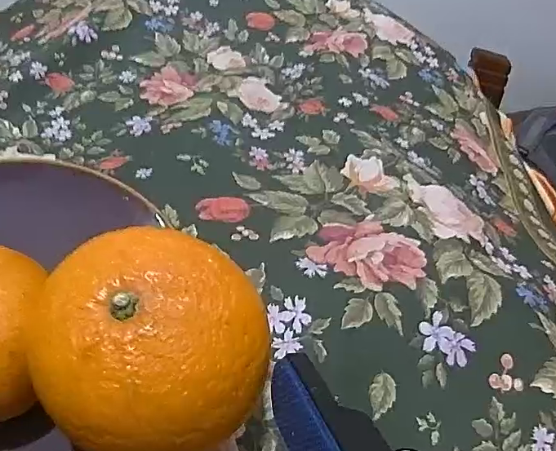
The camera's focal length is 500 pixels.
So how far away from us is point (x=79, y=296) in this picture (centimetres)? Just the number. 11.7
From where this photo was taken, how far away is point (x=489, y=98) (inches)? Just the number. 29.8
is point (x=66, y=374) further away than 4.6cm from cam yes
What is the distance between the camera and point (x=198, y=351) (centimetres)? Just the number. 11.4
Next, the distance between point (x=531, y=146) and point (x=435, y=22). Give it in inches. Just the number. 17.6
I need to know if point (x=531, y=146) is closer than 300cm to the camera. yes
